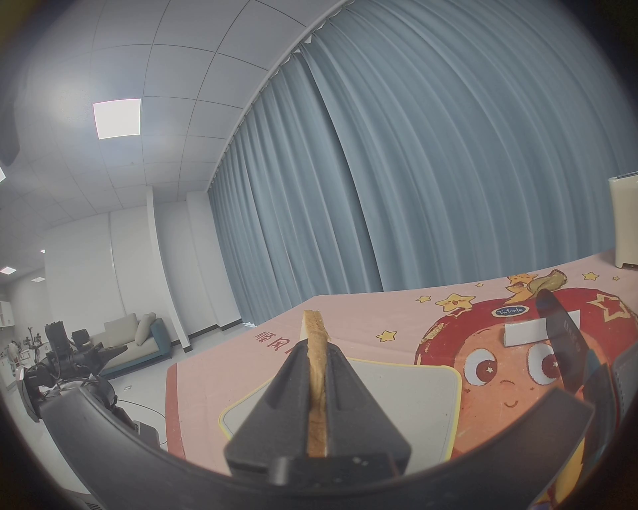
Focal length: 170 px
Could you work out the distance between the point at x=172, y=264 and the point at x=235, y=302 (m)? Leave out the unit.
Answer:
1.45
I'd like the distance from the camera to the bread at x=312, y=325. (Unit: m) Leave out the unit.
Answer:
0.10
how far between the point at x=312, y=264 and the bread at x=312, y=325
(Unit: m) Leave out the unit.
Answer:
1.32
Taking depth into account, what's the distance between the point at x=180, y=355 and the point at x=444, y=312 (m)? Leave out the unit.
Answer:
3.15
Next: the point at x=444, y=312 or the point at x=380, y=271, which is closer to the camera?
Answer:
point at x=444, y=312
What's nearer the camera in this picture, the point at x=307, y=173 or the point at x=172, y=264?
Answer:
point at x=307, y=173
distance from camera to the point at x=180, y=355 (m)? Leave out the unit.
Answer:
1.90
